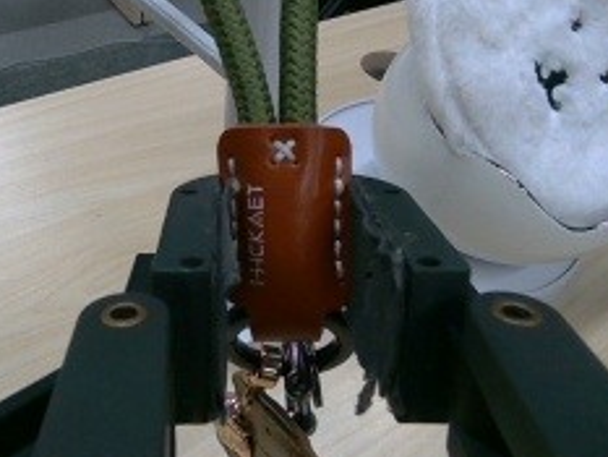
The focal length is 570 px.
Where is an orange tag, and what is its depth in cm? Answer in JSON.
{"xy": [283, 163], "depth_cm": 9.4}
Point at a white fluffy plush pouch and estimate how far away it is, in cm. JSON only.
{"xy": [575, 71], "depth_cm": 23.7}
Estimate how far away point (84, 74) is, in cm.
150.9
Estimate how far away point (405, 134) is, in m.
0.258
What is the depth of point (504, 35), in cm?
22.6
